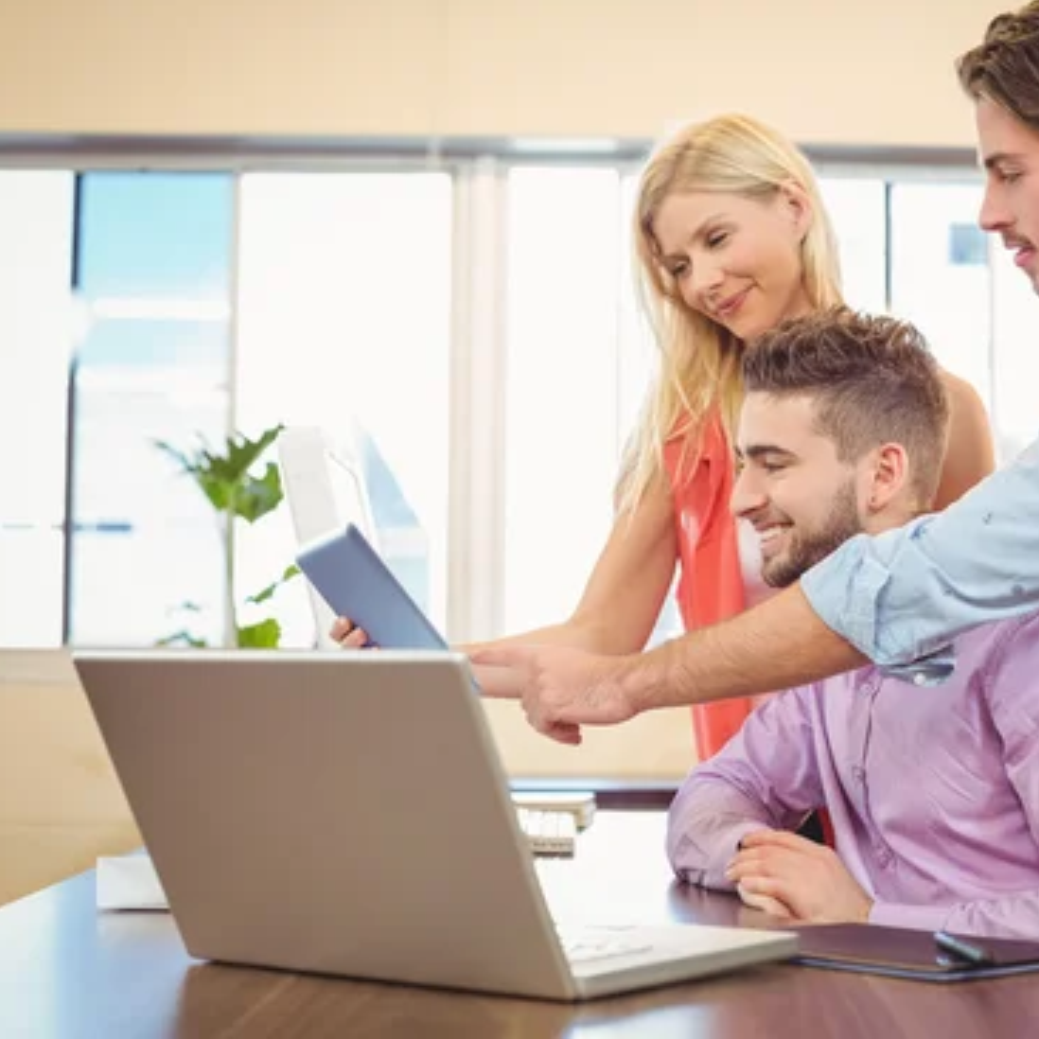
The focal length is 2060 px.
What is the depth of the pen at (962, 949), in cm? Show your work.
Opposite edges: (933, 941), (994, 960)
Physical size across the line of sight: about 3.7 cm
Size in the image = sqrt((994 - 933)^2 + (960 - 941)^2) = 64 px
Depth = focal length * physical size / size in the image = 2060 * 3.7 / 64 = 119.1 cm
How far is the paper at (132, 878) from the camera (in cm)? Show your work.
Opposite edges: (95, 902), (168, 902)
Physical size across the line of sight: about 5.6 cm
Size in the image = 168 - 95 = 73 px
Depth = focal length * physical size / size in the image = 2060 * 5.6 / 73 = 158.0 cm
